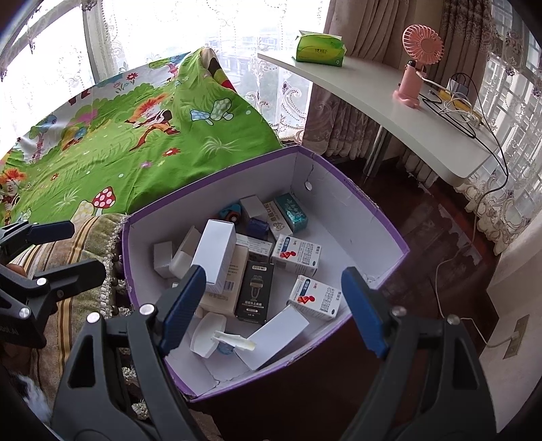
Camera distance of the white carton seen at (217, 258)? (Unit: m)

0.231m

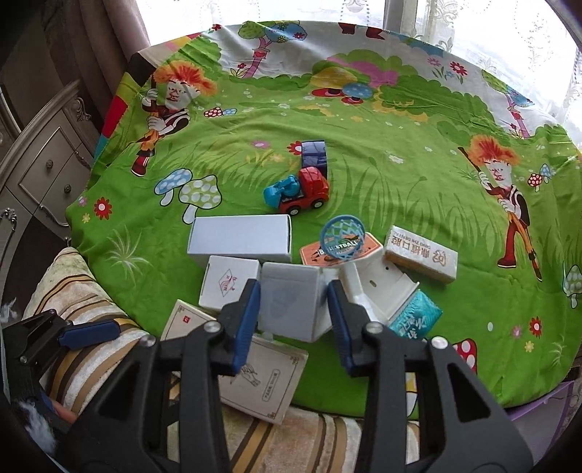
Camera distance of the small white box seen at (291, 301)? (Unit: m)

0.114m

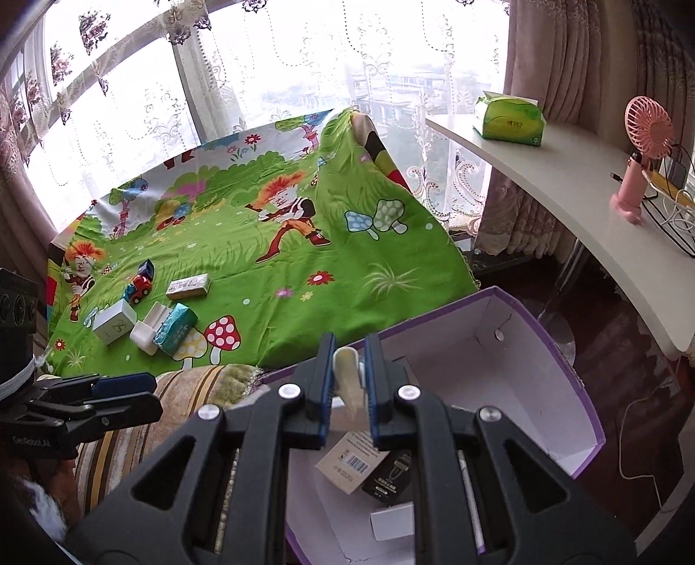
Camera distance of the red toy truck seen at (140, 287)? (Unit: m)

0.373m

